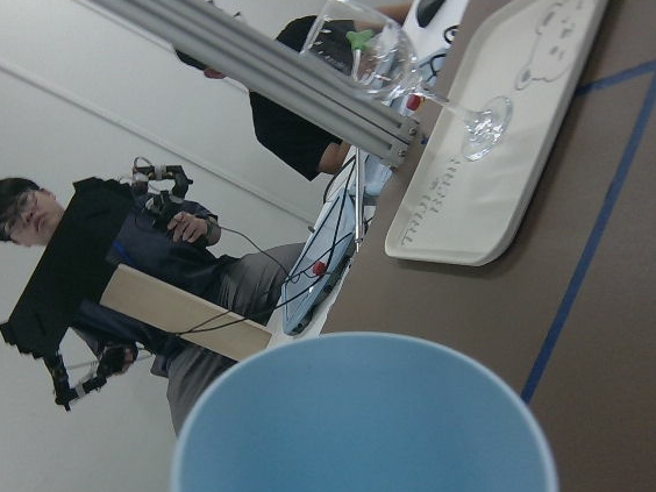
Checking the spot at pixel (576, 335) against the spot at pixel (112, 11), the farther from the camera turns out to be the spot at pixel (112, 11).
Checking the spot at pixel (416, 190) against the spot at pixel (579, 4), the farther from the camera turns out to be the spot at pixel (416, 190).
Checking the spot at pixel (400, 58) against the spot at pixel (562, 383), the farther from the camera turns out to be the spot at pixel (400, 58).
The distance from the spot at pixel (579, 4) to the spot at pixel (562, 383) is 35.5 cm.
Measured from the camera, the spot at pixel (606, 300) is 32.1 cm away.
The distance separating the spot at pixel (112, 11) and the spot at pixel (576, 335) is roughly 59.2 cm.
